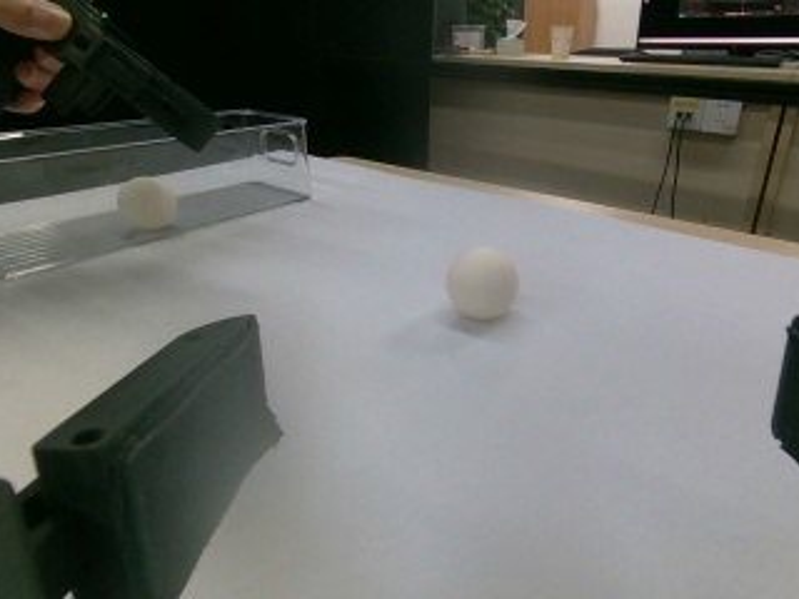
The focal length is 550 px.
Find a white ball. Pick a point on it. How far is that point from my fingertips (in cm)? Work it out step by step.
Where the fingertips would meet: pixel (511, 330), depth: about 11.2 cm
White ball: pixel (483, 273), depth: about 28.3 cm
Forward = object depth - fingertip depth = 28.3 - 11.2 = 17.1 cm
Right of the fingertips: about -0.1 cm
Down from the fingertips: about -2.0 cm
Straight-line distance = sqrt(forward^2 + right^2 + down^2) = sqrt(17.1^2 + (-0.1)^2 + (-2.0)^2) = 17.2 cm
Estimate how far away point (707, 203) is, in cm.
148.0
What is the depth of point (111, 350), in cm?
27.4
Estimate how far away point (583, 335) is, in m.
0.289
